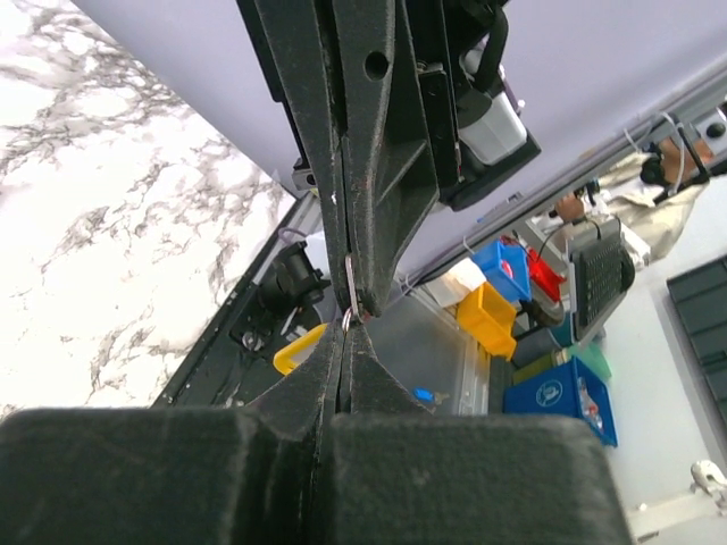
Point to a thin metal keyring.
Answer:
(352,293)

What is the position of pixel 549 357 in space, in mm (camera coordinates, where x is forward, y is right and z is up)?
(2673, 1102, -478)

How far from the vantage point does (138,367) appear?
0.55m

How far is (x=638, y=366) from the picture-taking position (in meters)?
2.41

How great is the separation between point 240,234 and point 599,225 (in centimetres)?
66.8

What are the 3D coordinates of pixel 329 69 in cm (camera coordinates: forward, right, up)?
(15.4, -1.3, 7.2)

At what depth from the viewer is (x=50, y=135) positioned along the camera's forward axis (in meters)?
0.61

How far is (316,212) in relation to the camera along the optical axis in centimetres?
92.9

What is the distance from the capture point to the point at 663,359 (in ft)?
7.62

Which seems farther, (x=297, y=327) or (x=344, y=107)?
(x=297, y=327)

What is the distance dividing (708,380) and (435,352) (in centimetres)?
182.3

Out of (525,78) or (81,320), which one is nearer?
(81,320)

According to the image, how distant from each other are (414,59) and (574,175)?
2.242 feet

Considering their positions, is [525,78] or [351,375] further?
[525,78]

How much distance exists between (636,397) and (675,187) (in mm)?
2149

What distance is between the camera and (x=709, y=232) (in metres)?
2.58

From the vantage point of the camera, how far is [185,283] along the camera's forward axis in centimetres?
64.8

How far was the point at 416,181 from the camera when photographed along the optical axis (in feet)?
0.63
